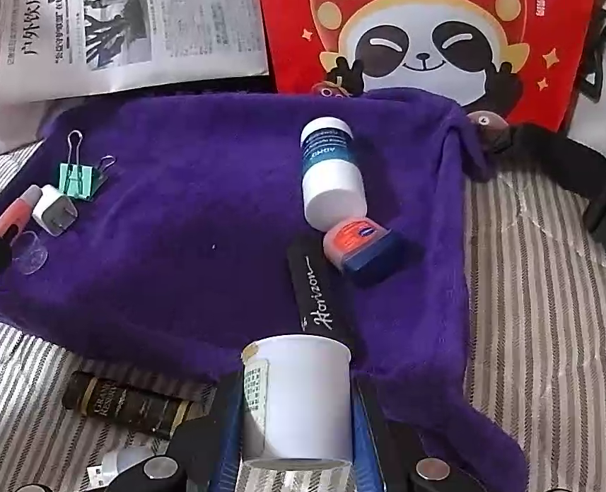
[INFO] depth of the spot at pixel [106, 90]: 12.7 inches
[INFO] camera distance the spot at pixel [217, 4] minus the spot at pixel [457, 338]: 4.5 inches
[INFO] the spot at pixel [510, 25] or the spot at pixel [78, 340] nearer camera: The spot at pixel [78, 340]
[INFO] depth to the spot at pixel [573, 264]: 9.1 inches
[INFO] d(the spot at pixel [510, 25], the spot at pixel [457, 338]): 8.1 inches
[INFO] the spot at pixel [106, 90] → the spot at pixel [573, 264] length: 14.5 inches
